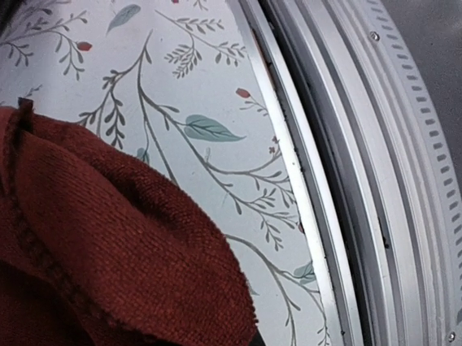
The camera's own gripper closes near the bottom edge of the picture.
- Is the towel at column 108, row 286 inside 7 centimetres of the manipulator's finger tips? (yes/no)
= yes
